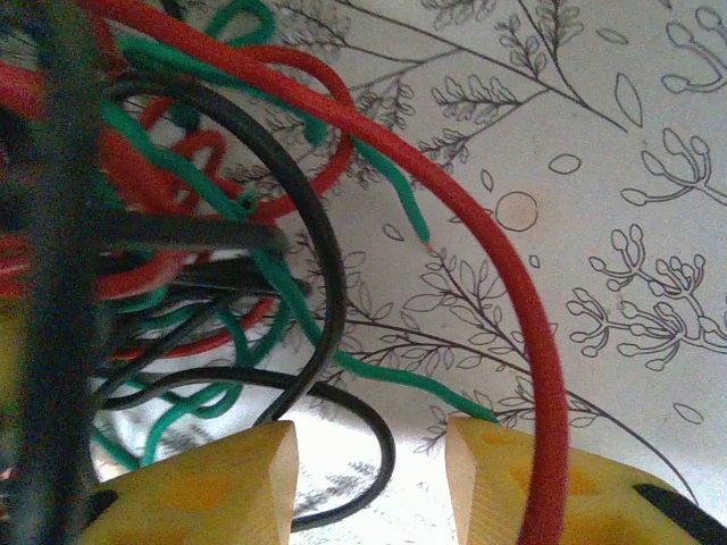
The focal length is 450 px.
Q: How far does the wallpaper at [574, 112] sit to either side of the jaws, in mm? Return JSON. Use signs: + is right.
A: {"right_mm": 43}
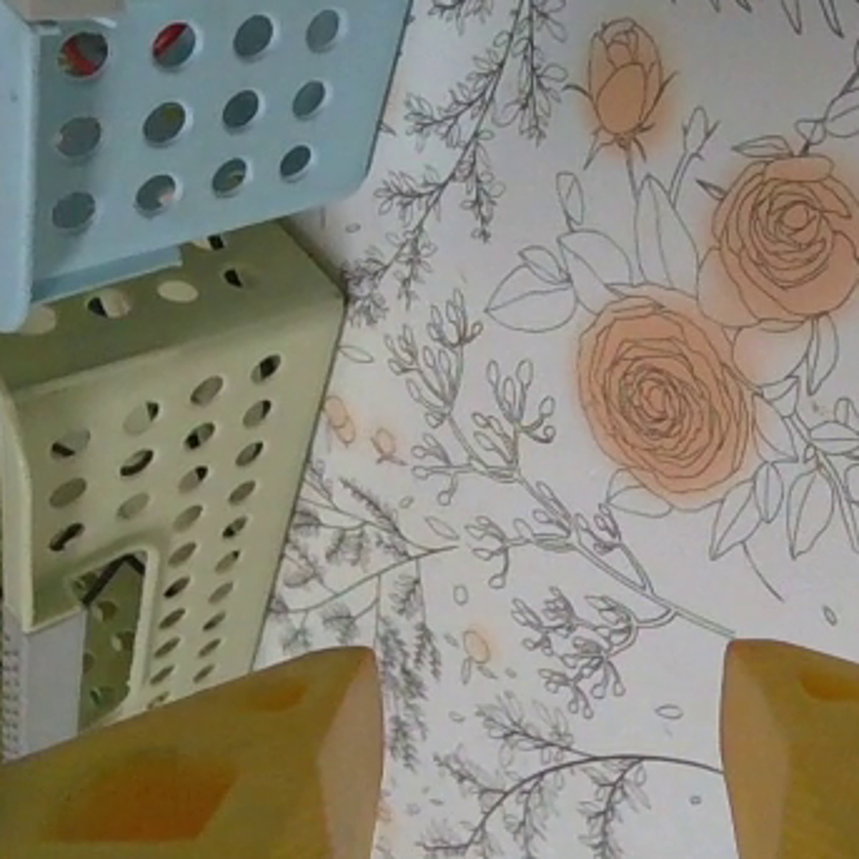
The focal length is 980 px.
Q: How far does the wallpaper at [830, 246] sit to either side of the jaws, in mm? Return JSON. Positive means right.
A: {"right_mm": 43}
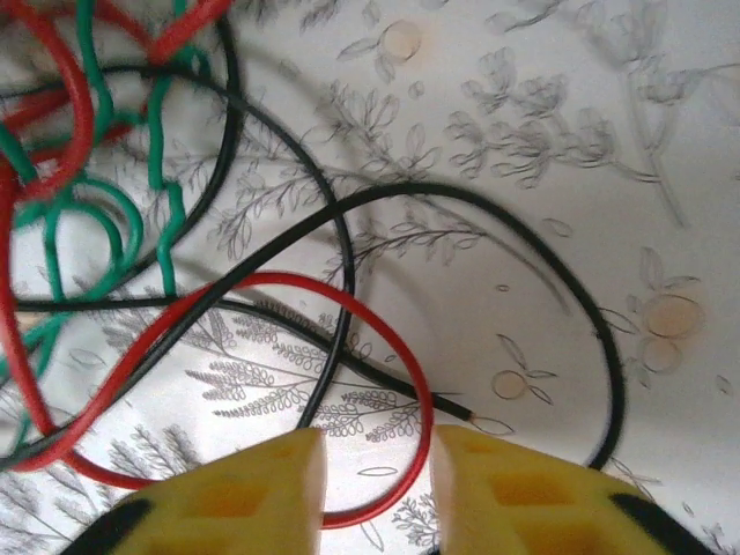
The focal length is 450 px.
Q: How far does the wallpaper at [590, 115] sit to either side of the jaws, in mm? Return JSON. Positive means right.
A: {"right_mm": 50}
